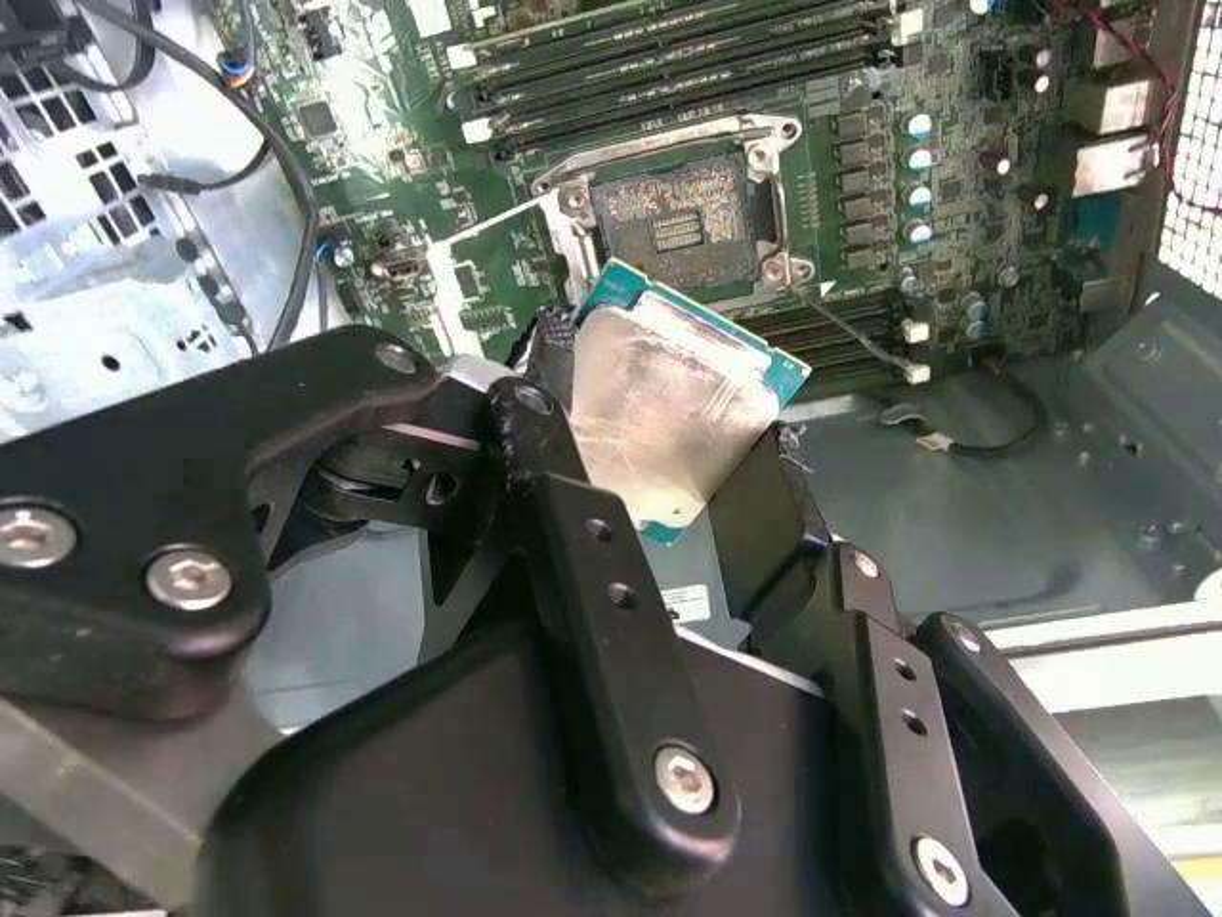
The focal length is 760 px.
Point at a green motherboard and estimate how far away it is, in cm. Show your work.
Location: (854, 153)
Endpoints: (319, 194), (1114, 194)
Size in pixels = 1114 - 319 = 795 px
Actual size ~ 30.0 cm
Distance from the camera = focal length * actual size / size in pixels = 760 * 30.0 / 795 = 28.7 cm
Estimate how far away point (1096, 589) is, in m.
0.229
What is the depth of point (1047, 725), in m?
0.099
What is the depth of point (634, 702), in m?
0.067
